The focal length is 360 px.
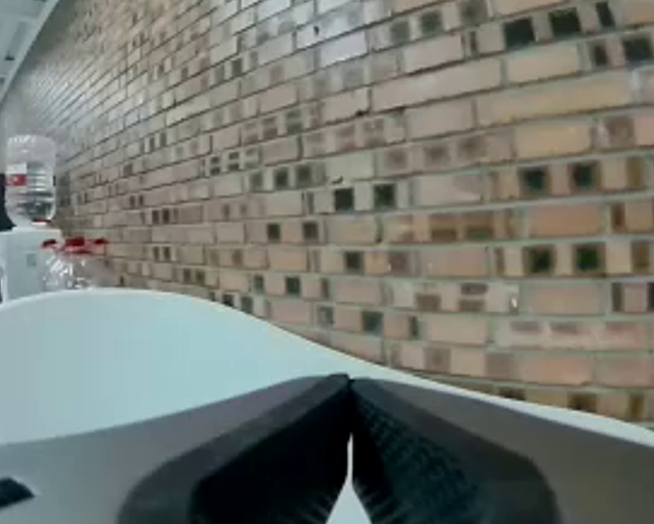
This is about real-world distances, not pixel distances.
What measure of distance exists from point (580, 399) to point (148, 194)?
1.249 metres

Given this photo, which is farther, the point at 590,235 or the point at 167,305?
the point at 167,305

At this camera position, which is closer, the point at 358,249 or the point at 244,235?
the point at 358,249

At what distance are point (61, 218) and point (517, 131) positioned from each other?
7.126 ft

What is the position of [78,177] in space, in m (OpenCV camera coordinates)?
(-1.219, -0.372, 1.564)

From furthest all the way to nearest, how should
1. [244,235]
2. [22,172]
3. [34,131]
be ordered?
[34,131], [22,172], [244,235]

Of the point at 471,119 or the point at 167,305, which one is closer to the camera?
the point at 471,119

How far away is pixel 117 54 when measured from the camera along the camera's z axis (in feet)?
4.021

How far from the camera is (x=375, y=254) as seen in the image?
664mm

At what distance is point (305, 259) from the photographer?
76.2 centimetres

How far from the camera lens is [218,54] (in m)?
0.846

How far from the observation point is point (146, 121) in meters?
1.100

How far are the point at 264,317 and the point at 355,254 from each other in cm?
30.6

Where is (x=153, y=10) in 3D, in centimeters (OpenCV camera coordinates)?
(-63.5, -86.3, 103.7)

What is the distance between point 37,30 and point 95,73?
6.298 feet

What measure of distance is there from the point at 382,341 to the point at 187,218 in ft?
2.141

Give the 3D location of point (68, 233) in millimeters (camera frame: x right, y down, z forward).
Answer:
(-1370, -112, 1725)

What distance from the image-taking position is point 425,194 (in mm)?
587

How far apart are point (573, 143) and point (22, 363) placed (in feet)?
3.662

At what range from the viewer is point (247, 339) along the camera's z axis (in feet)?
2.735

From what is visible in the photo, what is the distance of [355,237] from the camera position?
2.235 feet

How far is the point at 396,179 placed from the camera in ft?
2.014

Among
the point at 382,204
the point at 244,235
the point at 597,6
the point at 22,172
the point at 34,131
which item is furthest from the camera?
the point at 34,131
